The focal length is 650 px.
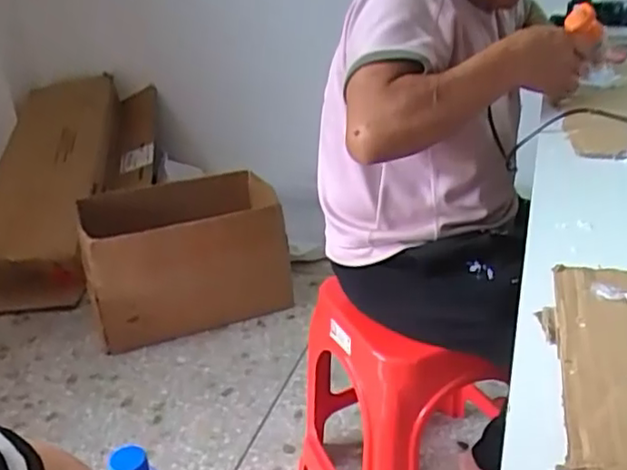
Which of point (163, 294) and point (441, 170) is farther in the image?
point (163, 294)

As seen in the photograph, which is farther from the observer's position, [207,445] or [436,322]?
[207,445]

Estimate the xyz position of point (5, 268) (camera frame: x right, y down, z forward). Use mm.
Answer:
(-953, 104, 2131)

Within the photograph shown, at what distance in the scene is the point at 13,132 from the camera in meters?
2.684

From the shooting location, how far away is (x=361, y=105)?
0.792m

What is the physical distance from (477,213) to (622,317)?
1.760ft

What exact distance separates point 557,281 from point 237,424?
116.1 centimetres

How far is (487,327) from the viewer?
86.4cm

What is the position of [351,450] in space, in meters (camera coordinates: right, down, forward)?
(0.083, 0.469, 1.407)

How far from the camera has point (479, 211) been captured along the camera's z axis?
0.920 metres

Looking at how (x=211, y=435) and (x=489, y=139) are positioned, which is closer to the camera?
(x=489, y=139)

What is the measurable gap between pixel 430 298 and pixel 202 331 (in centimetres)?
109.5

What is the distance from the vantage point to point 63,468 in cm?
28.2

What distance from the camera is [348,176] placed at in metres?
1.026

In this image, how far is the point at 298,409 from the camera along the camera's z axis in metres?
1.507

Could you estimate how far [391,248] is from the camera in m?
0.906

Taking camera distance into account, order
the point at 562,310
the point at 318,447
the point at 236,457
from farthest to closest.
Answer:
the point at 236,457 → the point at 318,447 → the point at 562,310

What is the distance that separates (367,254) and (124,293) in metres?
1.027

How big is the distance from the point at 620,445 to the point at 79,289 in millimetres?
1945

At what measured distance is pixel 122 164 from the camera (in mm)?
2456

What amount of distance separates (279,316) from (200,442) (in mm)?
534

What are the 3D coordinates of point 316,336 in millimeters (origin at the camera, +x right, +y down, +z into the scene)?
(5, 171, 1103)

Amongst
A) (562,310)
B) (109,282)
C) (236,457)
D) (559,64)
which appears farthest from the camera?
(109,282)
